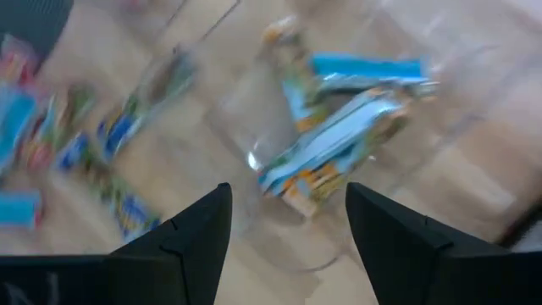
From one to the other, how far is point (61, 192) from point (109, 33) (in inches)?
7.20

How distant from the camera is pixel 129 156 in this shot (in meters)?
0.291

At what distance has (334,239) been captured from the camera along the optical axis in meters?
0.262

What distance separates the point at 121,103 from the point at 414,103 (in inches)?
11.72

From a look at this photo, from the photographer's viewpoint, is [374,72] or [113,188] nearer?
[374,72]

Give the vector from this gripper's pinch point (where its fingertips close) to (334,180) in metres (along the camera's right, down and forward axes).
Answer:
(0.045, 0.008, 0.130)

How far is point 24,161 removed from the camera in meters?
0.294

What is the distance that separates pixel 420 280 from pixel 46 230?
0.371 metres

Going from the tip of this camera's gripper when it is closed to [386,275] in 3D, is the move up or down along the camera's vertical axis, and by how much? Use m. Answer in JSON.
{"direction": "down", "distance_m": 0.017}

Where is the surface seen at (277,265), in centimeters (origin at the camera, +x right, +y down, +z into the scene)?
(0.8, 11.2, 26.8)

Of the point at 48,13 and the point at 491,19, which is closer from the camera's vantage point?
the point at 491,19

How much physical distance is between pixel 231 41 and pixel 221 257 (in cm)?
24.3

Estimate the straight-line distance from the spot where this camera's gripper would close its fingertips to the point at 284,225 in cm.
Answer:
16.8

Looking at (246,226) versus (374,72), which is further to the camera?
(246,226)

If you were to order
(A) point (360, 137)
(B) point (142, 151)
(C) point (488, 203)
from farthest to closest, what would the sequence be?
(B) point (142, 151) → (C) point (488, 203) → (A) point (360, 137)

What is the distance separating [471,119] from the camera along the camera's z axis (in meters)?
0.250

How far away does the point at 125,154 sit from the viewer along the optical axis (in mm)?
292

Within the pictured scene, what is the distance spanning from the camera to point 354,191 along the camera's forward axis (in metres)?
0.098

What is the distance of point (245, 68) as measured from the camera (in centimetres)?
27.9

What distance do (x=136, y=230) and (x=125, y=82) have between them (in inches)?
6.15

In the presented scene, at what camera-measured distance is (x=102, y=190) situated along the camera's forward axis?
0.898 ft

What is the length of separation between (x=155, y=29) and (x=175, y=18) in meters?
0.025

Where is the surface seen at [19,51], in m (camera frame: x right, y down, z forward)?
(-0.269, -0.107, 0.294)

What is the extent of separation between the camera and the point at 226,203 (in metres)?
0.095

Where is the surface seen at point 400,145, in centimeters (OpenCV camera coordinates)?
(12.3, -0.5, 25.8)

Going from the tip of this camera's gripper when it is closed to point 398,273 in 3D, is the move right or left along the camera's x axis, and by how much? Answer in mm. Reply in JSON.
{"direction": "right", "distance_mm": 23}

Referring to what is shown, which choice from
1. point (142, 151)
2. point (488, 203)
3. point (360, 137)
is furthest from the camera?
point (142, 151)
